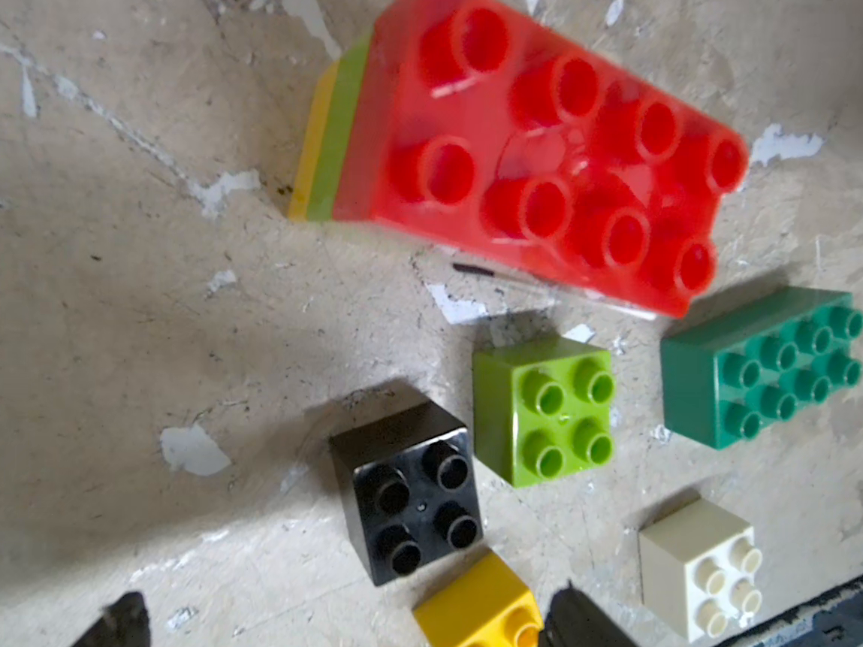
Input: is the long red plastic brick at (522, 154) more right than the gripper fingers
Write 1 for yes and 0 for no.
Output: 1
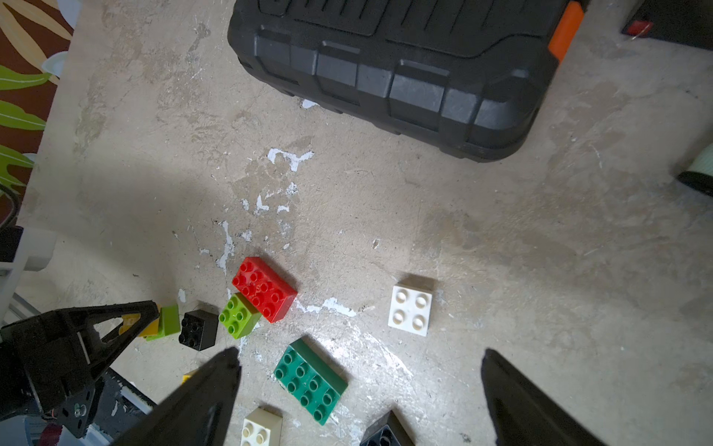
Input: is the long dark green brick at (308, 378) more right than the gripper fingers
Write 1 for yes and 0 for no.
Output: 0
